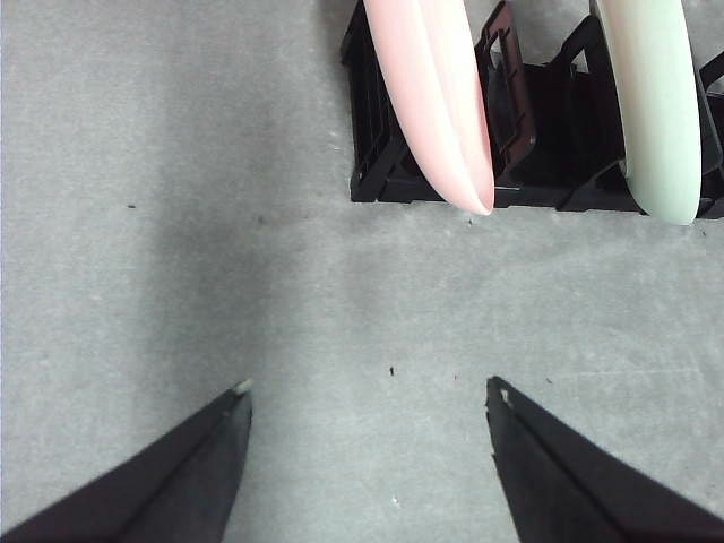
1. what depth is the desk at x=170, y=226 at
Use centimetres.
30.1 centimeters.
2. How far into the scene is the surface at x=637, y=97, counting from the camera in centimetres?
27.7 centimeters.
3. Between the surface at x=428, y=164 and the surface at x=276, y=462, which is at greater depth?
The surface at x=276, y=462.
4. Camera distance of the surface at x=618, y=306 in centimetres?
37.4 centimeters.
5. Camera distance of the surface at x=371, y=276 in centimetres?
32.8 centimeters.
6. Distance between the surface at x=428, y=164 and the desk at x=170, y=226 please
Use centimetres.
15.7 centimeters.
7. How much distance separates the camera from the surface at x=419, y=453 in centimetres?
30.4 centimeters.
8. Distance of the surface at x=276, y=462 relative to the surface at x=618, y=306 in centimetres?
26.1 centimeters.
